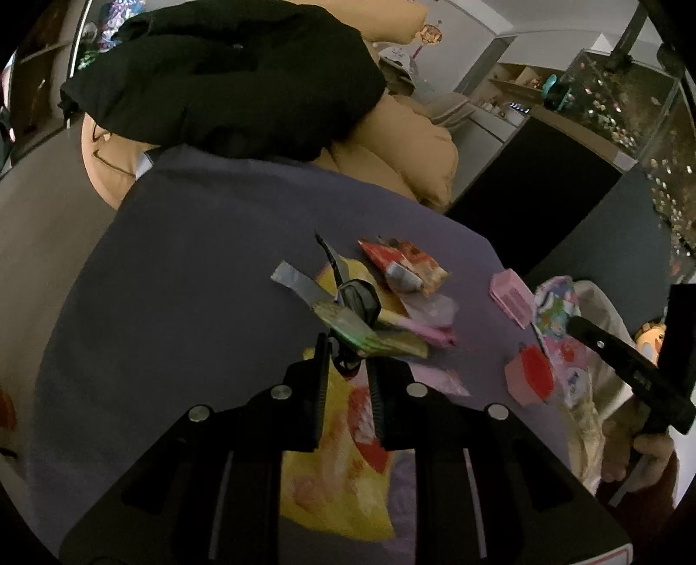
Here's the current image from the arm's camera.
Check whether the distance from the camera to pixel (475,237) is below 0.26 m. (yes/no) no
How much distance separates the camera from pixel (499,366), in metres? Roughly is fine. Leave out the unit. 0.25
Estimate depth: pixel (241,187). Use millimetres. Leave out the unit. 251
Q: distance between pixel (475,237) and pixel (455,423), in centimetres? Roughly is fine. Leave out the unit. 45
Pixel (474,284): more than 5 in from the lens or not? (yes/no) yes
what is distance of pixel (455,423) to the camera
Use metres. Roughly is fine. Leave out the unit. 0.06
